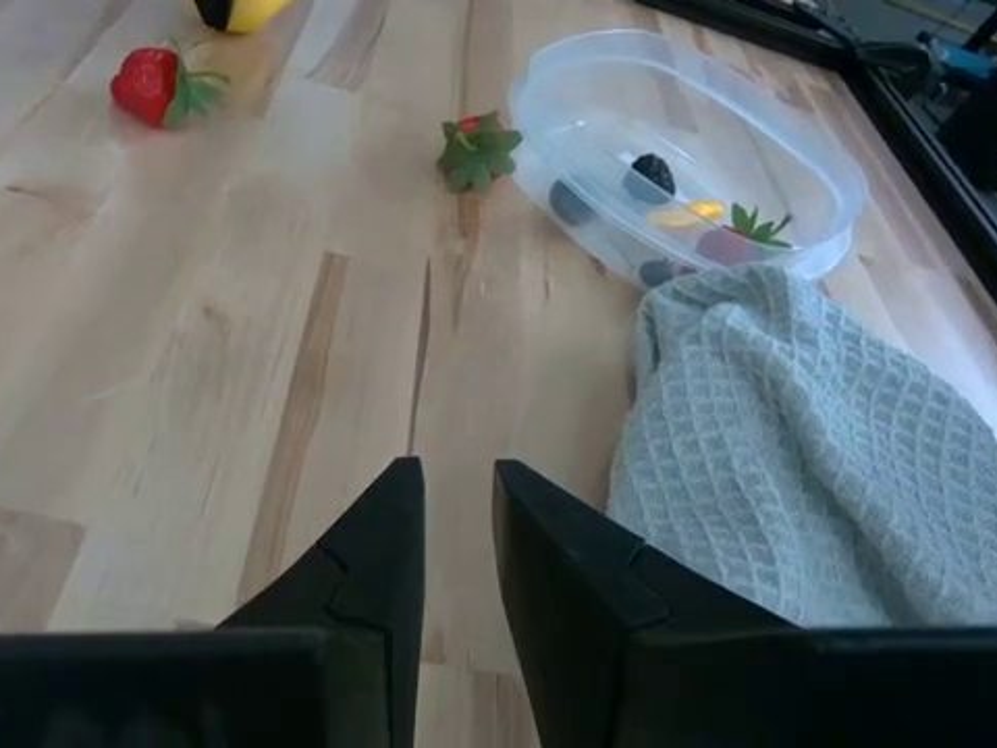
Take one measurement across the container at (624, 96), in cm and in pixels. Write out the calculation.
Physical size ≈ 16.1 cm
Opposite edges: (525, 75), (828, 269)
Apparent size = √((828 - 525)² + (269 - 75)²) = 360 px
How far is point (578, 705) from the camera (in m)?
0.073
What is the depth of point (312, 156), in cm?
31.4
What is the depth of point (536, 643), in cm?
8.6
